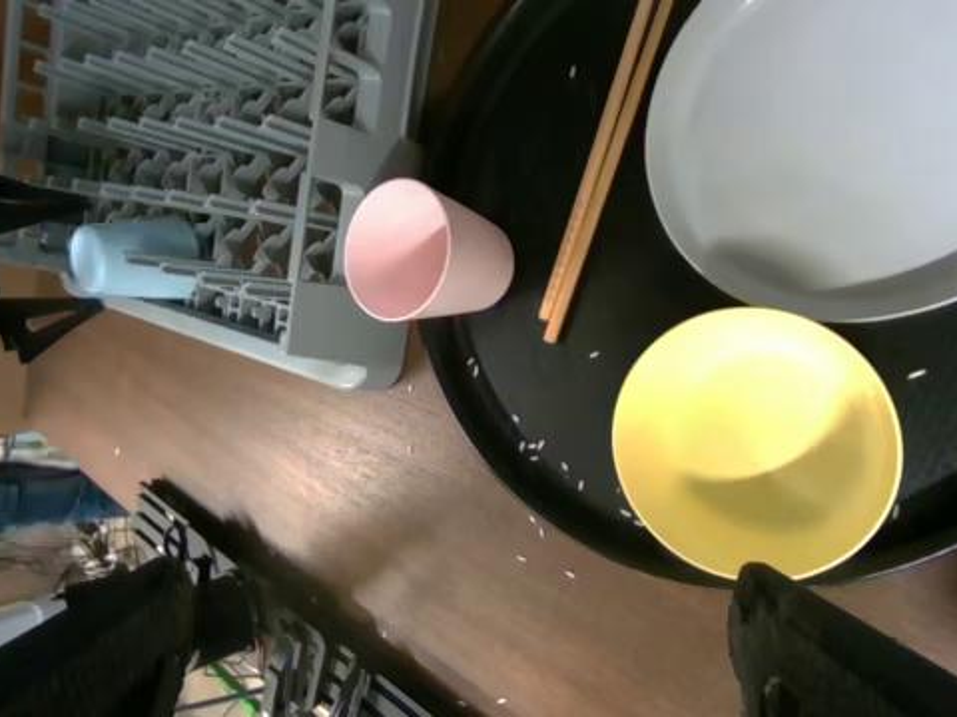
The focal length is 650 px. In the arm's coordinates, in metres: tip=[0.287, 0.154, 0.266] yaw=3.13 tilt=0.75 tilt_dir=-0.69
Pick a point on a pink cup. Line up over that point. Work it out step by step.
Pink cup: pixel (425, 251)
Spot straight below the gripper: (783, 436)
Gap right in the image ≈ -0.191 m
Gap up in the image ≈ 0.102 m
Image right, in the arm's axes = (cos(yaw), sin(yaw)) = (cos(3.13), sin(3.13)) = (-1.000, 0.012)
Image up, in the arm's axes = (-sin(yaw), cos(yaw)) = (-0.012, -1.000)
Move = gap right × image right + gap up × image up = -0.191 × (-1.000, 0.012) + 0.102 × (-0.012, -1.000) = (0.190, -0.104) m
New position = tip + move = (0.287, 0.154) + (0.190, -0.104) = (0.477, 0.050) m
Distance to move = √(0.190² + (-0.104)²) = 0.217 m
Lined up before moving (within 0.02 m)? 0.217 ≥ 0.02, so no
